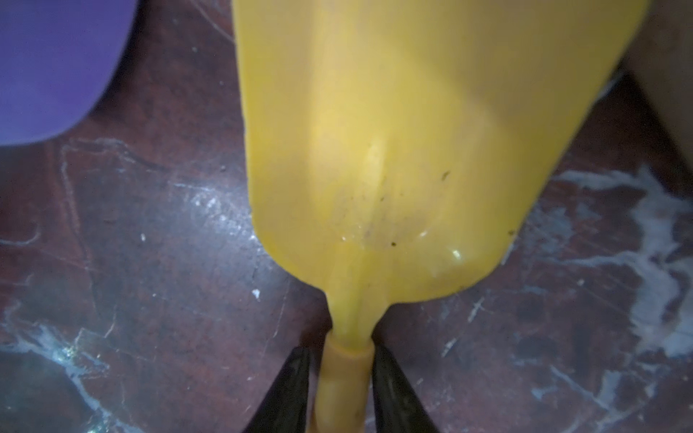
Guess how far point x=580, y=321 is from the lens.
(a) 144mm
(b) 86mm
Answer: b
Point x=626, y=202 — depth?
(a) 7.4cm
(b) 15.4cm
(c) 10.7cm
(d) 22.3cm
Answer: a
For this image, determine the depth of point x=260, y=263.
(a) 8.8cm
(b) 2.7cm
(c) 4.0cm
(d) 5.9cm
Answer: a
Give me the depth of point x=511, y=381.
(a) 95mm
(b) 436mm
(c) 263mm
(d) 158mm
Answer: a
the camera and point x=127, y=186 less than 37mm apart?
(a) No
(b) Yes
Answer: a
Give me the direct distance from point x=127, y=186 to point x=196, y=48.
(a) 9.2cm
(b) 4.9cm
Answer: b
